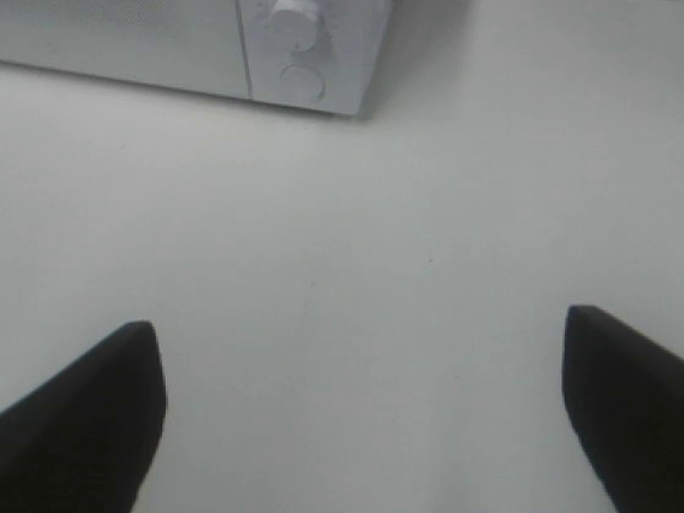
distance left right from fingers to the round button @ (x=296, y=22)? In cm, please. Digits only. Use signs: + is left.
+3.3
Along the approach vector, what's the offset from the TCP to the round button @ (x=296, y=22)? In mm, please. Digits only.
345
